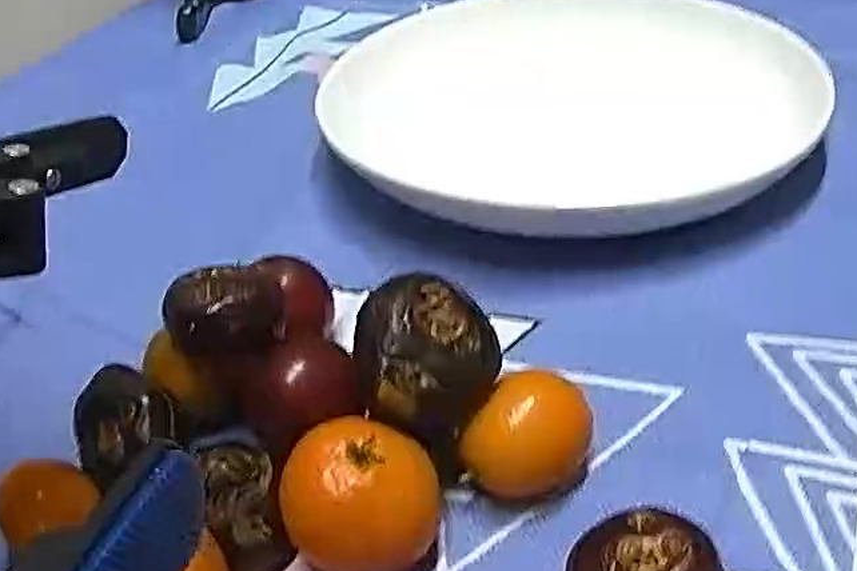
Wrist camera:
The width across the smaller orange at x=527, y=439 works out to 3.5 centimetres.
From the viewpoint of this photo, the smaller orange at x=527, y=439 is 22.3 centimetres away.
